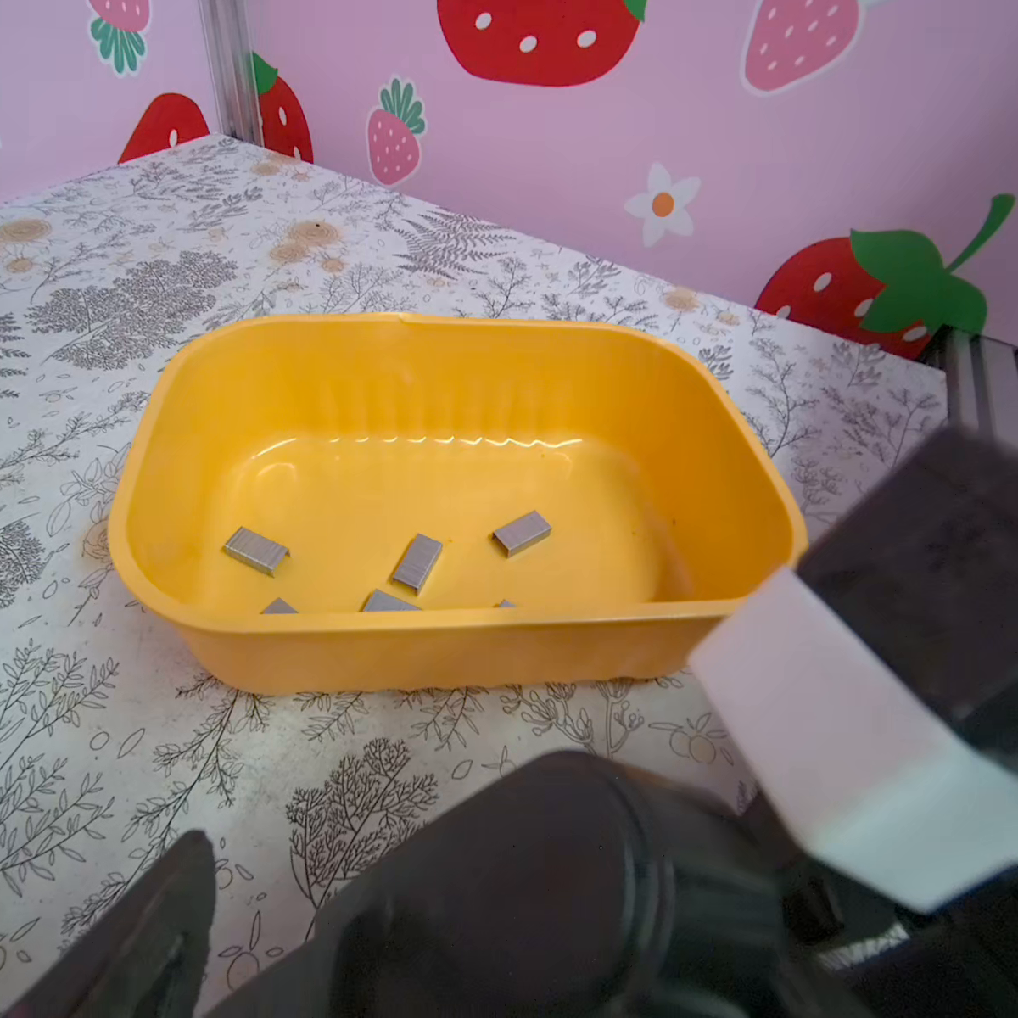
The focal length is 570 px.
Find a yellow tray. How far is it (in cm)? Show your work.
Position in the image: (443, 656)
Opposite edges: (111, 511), (788, 487)
Span in the image = √((788 − 111)² + (511 − 487)²) = 677 px
Real span ≈ 24.4 cm
Distance from the camera = focal length × real span ÷ span in the image = 570 × 24.4 ÷ 677 = 20.5 cm
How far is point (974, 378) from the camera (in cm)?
40.4
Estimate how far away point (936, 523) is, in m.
0.066
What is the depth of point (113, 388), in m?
0.331
